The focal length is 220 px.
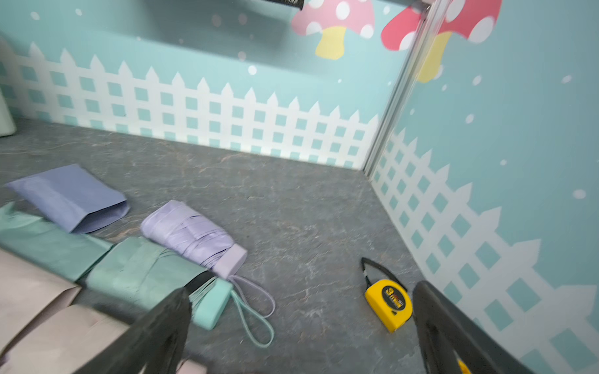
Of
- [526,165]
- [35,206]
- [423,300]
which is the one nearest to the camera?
[423,300]

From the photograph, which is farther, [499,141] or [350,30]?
[350,30]

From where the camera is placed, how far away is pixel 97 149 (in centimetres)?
49.1

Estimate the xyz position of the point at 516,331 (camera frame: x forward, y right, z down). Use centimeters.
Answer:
(30.2, 28.8, 17.8)

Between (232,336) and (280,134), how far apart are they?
0.498 meters

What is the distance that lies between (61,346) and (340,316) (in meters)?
0.301

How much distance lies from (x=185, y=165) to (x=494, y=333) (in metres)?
0.631

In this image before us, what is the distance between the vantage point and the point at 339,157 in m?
0.712

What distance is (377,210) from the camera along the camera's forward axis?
22.26 inches

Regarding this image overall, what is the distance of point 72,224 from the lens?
313 mm

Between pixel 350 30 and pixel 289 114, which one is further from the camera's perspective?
pixel 289 114

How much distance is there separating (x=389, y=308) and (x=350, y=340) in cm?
7.1

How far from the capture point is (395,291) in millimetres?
348

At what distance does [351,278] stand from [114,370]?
360 mm

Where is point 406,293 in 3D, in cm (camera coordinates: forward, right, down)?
(34.9, 16.6, 15.4)

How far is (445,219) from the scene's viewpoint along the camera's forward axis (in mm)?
431

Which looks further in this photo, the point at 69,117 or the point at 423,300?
the point at 69,117

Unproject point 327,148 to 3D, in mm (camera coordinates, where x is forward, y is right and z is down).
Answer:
(692, 87, -115)

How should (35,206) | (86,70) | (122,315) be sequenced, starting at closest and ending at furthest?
(122,315), (35,206), (86,70)

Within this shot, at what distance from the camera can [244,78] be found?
568 mm

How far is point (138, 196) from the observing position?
40.8 cm

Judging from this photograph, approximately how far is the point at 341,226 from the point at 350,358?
9.24 inches

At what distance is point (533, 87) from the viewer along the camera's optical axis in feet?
1.016
